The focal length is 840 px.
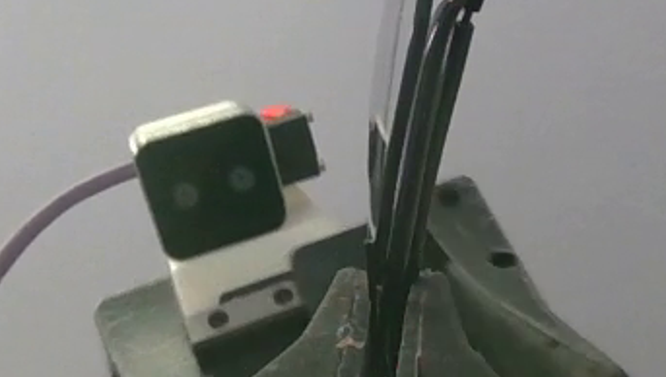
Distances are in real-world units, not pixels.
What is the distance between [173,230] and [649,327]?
45.6 centimetres

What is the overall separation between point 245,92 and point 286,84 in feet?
0.105

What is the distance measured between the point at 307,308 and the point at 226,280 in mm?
30

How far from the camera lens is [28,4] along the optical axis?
0.675 metres

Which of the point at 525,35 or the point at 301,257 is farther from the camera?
the point at 525,35

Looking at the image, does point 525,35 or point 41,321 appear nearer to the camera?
point 525,35

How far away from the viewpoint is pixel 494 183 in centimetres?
62.3

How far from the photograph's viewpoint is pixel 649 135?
59.6 centimetres

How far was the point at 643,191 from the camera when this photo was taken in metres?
0.601

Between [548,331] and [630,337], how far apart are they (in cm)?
47.4

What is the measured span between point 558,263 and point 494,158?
3.64 inches

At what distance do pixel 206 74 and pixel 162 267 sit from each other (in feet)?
0.497

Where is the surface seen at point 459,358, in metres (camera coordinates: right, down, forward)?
(0.015, 0.020, 0.098)

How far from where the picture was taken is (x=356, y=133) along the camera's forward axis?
635 millimetres

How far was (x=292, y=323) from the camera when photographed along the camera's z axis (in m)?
0.244

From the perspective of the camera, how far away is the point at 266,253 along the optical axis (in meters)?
0.269

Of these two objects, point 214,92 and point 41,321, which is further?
point 41,321

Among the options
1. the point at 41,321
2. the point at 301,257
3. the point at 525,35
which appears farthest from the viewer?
the point at 41,321

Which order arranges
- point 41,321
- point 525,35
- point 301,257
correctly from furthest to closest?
point 41,321 > point 525,35 > point 301,257

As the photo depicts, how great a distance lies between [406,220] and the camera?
13.4 cm

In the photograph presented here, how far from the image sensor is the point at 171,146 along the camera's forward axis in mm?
266

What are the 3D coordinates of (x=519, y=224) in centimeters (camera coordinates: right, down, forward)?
(14.1, 2.7, 62.2)

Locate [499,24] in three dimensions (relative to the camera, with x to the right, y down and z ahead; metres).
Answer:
(0.123, -0.121, 0.609)
